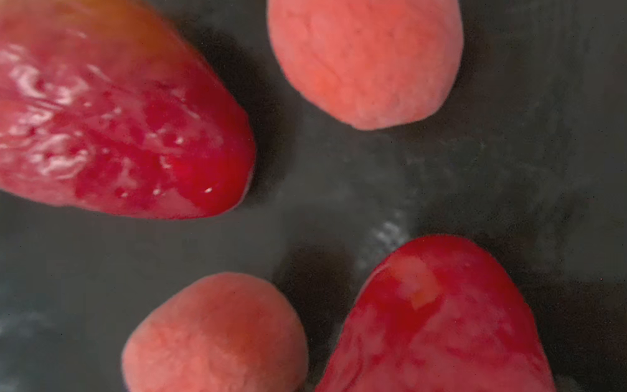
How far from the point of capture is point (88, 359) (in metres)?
0.167

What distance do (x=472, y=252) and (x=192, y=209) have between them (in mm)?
72

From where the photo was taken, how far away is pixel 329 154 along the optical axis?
4.64 inches

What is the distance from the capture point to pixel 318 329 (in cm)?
12.4

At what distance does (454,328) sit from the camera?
7.5 cm

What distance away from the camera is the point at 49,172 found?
11.0 centimetres

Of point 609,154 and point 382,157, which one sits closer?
point 609,154

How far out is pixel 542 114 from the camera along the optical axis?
0.292ft

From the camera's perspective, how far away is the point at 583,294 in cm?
8.9

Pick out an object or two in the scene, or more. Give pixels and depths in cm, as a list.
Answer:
- dark tray (563, 33): 8.5 cm

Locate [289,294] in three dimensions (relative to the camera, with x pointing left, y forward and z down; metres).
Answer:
(0.005, 0.128, 0.026)

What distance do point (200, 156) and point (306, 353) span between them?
5.3cm

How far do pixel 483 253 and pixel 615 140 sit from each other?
0.038 meters

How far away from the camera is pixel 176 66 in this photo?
0.110m

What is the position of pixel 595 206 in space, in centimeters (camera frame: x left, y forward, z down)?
(-6.4, 8.6, 0.3)

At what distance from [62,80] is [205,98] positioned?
2.8 cm

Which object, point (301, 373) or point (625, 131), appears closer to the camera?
point (625, 131)

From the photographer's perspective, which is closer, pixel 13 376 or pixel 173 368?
pixel 173 368
